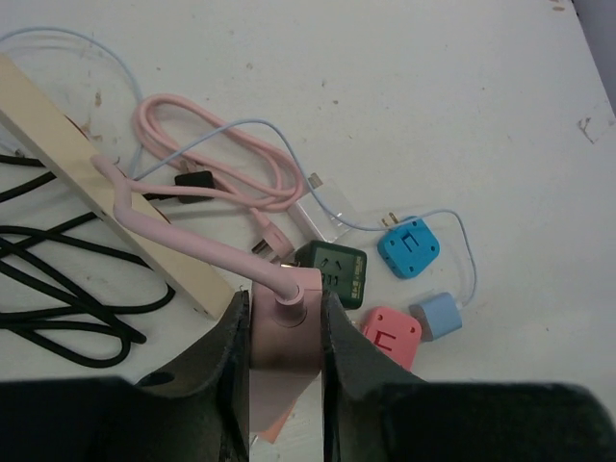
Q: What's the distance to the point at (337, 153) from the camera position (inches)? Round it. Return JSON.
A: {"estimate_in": 17}
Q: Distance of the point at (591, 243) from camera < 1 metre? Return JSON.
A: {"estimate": true}
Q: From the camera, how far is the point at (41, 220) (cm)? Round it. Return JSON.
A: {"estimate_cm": 32}
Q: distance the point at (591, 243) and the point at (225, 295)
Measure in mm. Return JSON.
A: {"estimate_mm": 539}
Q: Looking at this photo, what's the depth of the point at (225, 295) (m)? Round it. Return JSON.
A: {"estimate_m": 0.31}
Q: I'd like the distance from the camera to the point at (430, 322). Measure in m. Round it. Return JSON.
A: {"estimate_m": 0.39}
